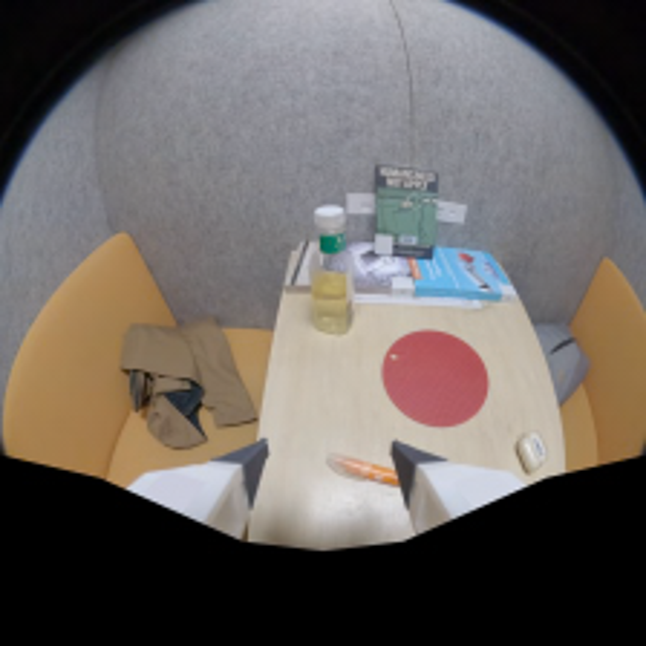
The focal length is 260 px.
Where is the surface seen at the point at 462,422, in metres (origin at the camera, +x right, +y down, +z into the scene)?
(0.191, 0.134, 0.288)

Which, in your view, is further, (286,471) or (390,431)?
(390,431)

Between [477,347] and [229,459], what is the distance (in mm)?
419

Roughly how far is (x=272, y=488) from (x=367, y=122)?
65.6 cm

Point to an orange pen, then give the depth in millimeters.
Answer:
(364,471), 246 millimeters

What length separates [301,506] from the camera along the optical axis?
234 mm

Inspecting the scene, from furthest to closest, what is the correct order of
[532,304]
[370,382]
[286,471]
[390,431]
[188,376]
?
[532,304] > [188,376] > [370,382] > [390,431] > [286,471]

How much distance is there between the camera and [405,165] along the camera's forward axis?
45.5cm

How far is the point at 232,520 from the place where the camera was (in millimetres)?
70

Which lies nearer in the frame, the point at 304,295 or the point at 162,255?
the point at 304,295

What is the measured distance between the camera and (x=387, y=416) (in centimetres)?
31.0

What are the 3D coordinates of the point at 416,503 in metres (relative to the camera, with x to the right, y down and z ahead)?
(0.040, 0.076, 0.082)

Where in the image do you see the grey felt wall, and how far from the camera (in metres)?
(246, 131), 0.422 metres

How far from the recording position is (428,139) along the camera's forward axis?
0.397 meters

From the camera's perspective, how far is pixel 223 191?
537mm

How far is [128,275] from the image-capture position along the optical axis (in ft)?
2.069

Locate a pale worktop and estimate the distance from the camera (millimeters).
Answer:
[310,419], 316 millimeters

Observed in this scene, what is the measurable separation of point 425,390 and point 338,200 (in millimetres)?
451

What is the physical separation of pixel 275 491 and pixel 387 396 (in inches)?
7.70

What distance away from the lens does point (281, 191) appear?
1.749 ft
